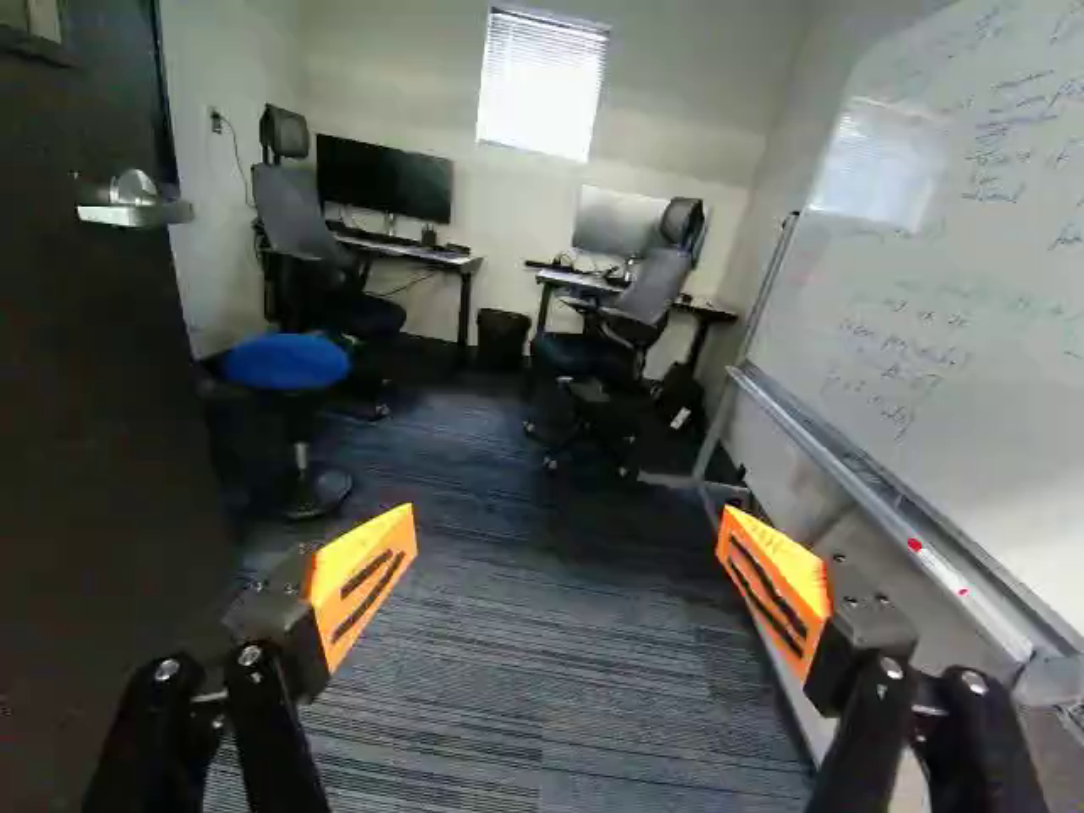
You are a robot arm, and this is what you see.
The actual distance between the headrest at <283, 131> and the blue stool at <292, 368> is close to 4.1 ft.
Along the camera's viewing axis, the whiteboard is 2.7 ft out.
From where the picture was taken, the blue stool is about 3.8 ft away.
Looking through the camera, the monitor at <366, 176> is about 8.1 ft away.
